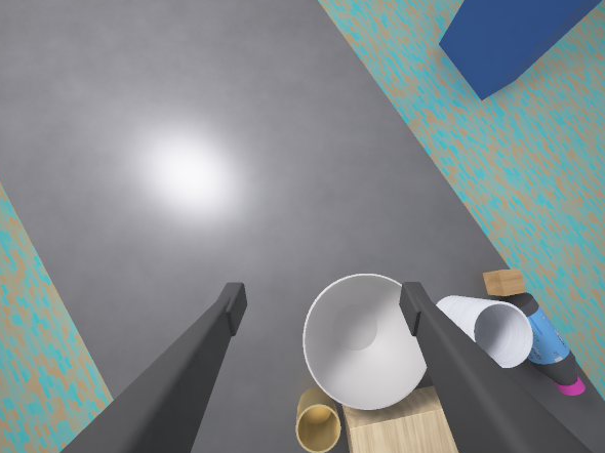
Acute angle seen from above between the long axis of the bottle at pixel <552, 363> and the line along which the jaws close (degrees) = 58°
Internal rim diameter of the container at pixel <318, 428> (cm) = 5 cm
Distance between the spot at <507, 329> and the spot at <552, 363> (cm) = 8 cm
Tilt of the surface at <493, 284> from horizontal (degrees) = 90°
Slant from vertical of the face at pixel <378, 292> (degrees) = 38°
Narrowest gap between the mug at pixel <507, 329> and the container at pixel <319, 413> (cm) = 15 cm
